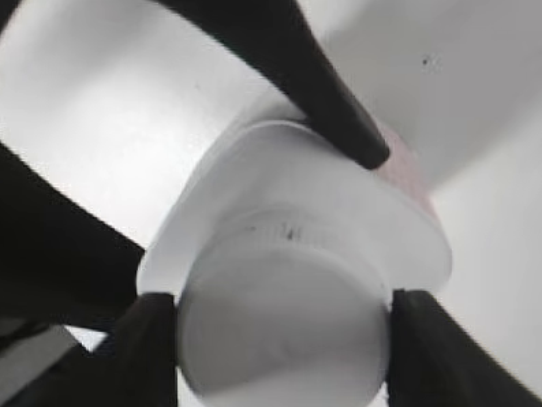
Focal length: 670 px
**Report the depth value at the cap near (283, 357). Report lengths in centimeters. Roughly is fine. Answer in a sentence.**
It's 12 cm away.

**Tell me how far into the scene the spot at pixel (217, 351) sits, measured from the camera. Report lengths in centimeters. Roughly is fine. Answer in a sentence.**
The spot at pixel (217, 351) sits about 12 cm away.

**Which object lies further away from the lens, the spot at pixel (6, 163) or the spot at pixel (451, 353)? Answer in a sentence.**
The farther one is the spot at pixel (6, 163).

**Measure how much further back the spot at pixel (380, 40) is relative to the spot at pixel (38, 247). Report lengths in centimeters. Roughly is fine. Tell me briefly.**
by 7 cm

**Judging from the image, how far is the cap near (283, 357) from the spot at pixel (38, 247)? Report lengths in centimeters. Roughly is fine. Answer in a sentence.**
I get 6 cm.

**What is the distance between the camera and the spot at pixel (49, 264)? Report lengths in centimeters. Roughly is fine. Tell me briefly.**
Depth: 14 cm.

**Are the camera and the spot at pixel (365, 208) less than 30 cm apart? Return a boolean.**
true

**What's the distance between the spot at pixel (365, 208) and the spot at pixel (217, 351)? Report lengths in centimeters. Roughly is fine. Tell me briefly.**
Approximately 4 cm.

